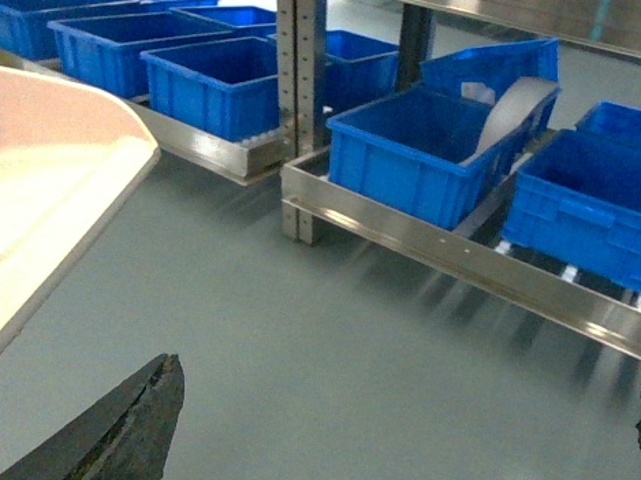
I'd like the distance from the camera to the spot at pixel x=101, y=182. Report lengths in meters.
0.26 m
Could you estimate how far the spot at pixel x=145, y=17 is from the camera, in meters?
2.00 m
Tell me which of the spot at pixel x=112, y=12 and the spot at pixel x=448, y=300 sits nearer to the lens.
the spot at pixel x=448, y=300
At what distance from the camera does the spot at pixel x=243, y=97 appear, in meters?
1.45 m
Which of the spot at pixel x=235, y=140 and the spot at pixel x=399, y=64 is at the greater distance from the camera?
the spot at pixel x=399, y=64
